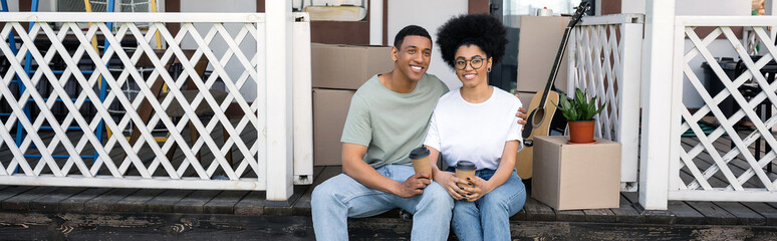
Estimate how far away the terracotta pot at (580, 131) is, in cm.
259.4
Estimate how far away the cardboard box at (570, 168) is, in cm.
261.3
